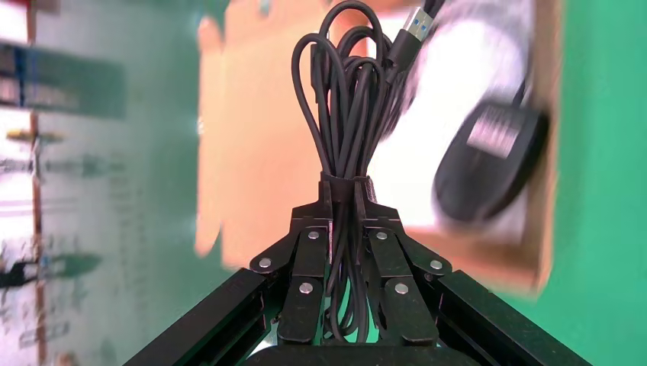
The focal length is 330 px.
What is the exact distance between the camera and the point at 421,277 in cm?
10.7

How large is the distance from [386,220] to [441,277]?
0.037 m

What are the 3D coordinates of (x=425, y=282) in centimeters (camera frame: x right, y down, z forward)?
(3.2, 3.1, 10.6)

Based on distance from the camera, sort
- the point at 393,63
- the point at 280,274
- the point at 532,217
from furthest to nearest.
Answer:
the point at 532,217
the point at 393,63
the point at 280,274

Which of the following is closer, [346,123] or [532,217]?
[346,123]

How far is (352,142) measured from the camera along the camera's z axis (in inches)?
6.18

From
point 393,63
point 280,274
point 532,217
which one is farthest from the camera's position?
point 532,217

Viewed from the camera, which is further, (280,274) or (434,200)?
(434,200)

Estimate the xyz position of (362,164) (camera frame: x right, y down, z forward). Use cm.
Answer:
(1.8, -1.1, 16.3)

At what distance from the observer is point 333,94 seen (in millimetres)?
155

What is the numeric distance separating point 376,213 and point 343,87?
59 mm

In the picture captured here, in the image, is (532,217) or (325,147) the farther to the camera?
(532,217)

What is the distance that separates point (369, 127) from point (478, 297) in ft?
0.300

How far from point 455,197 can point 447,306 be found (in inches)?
8.91

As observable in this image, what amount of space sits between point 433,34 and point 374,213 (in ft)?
0.853

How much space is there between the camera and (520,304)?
0.280 metres

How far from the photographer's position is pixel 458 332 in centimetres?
9.7

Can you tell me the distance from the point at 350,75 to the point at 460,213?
204mm

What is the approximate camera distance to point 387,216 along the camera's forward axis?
0.453 ft

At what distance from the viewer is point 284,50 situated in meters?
0.430

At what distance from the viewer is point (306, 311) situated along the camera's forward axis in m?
0.086

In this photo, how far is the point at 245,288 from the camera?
96 millimetres

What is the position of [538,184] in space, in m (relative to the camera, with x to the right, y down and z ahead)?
(0.177, -0.002, 0.273)
